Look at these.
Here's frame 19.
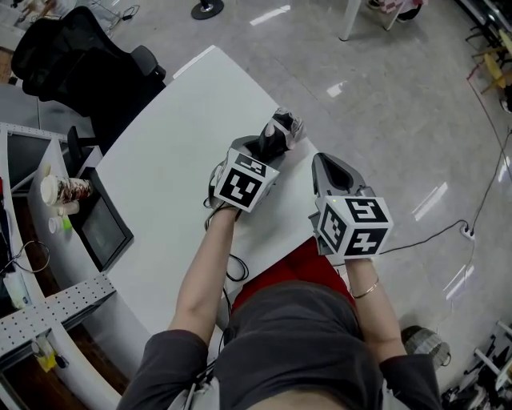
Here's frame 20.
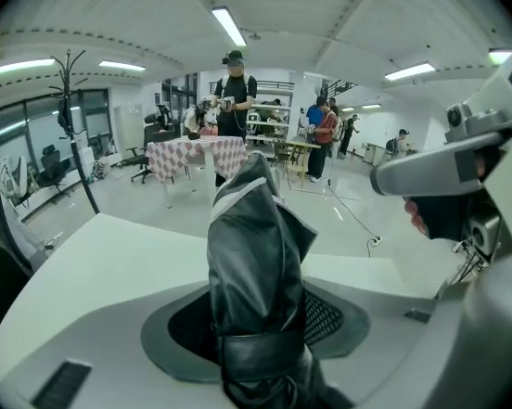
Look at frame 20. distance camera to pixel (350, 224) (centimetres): 157.7
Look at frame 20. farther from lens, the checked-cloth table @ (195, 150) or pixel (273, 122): pixel (273, 122)
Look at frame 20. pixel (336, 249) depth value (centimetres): 122.4
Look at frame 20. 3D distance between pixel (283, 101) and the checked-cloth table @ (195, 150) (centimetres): 362.1
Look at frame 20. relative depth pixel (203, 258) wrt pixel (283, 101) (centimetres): -322.4
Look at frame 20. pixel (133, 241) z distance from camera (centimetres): 18.2
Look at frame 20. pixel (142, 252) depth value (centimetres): 17.0
